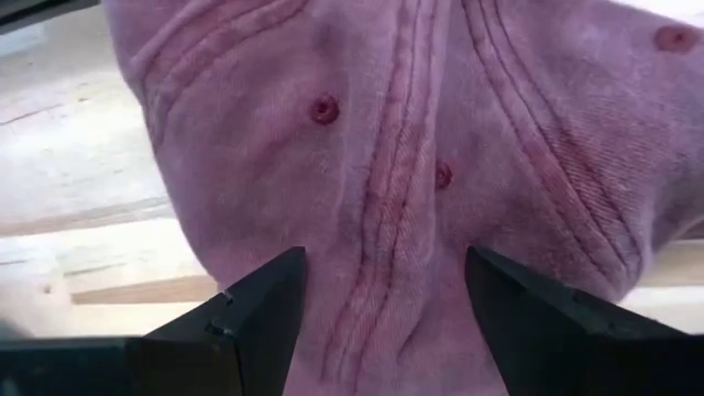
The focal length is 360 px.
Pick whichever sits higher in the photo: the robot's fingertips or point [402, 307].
the robot's fingertips
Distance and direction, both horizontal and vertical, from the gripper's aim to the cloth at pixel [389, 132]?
left: 0.1 centimetres / up: 3.6 centimetres
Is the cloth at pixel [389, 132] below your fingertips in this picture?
no
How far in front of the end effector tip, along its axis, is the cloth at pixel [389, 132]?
~1.4 centimetres
